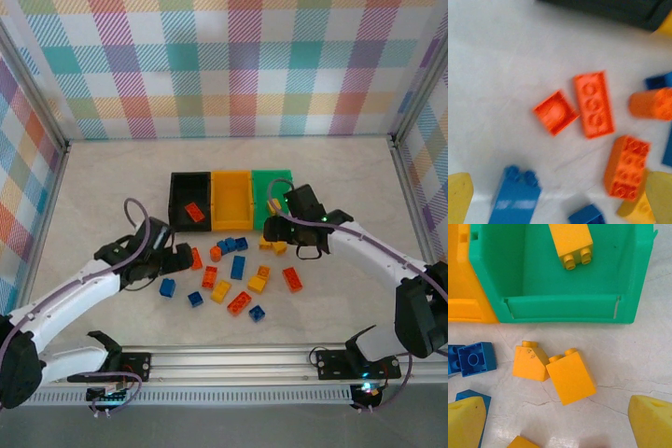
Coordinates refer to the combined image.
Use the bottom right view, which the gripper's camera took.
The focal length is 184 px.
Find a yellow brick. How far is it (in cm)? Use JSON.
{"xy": [571, 240], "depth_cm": 15.8}
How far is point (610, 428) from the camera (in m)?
0.177
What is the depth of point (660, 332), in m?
0.170
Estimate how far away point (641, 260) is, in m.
0.111
